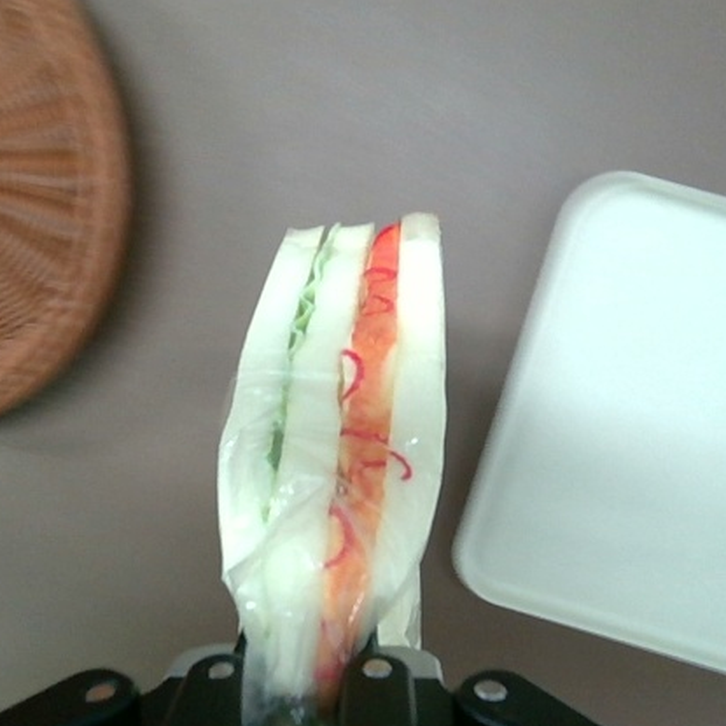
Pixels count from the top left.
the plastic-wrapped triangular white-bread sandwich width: 4.6 cm
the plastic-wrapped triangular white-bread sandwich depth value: 14.0 cm
